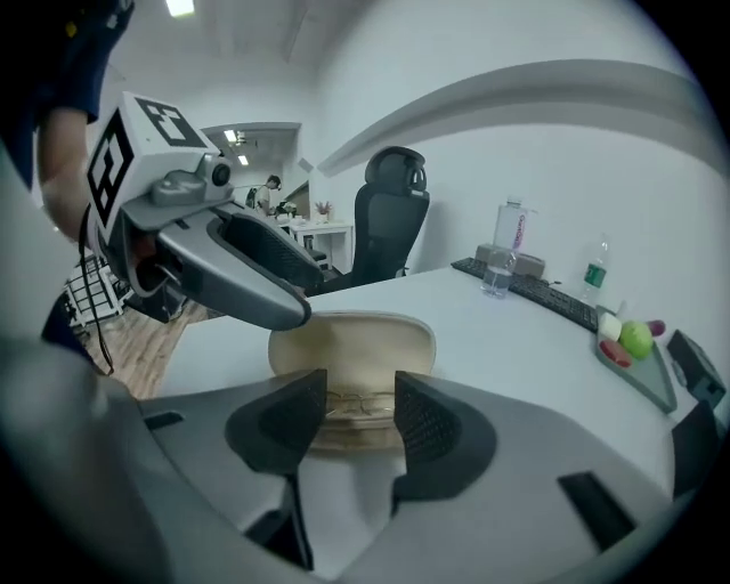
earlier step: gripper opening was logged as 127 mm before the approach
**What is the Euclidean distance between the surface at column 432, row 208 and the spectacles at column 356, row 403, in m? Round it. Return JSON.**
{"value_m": 0.96}

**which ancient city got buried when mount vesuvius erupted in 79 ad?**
pompeii was buried by that eruption, along with nearby towns like herculaneum.

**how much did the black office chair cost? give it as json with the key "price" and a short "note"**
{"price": null, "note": "can't tell the price from the photo"}

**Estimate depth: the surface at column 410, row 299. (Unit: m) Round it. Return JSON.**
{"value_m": 0.35}

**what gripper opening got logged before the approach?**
127 mm

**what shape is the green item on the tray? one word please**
round

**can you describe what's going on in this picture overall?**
a gripper is working at a white table in a bright room with white walls, with an open case in front of its jaws. a second gripper with black and white markers on it reaches in from the left. there's also a keyboard, bottles and a tray of food on the table, and an office chair and another person further back.

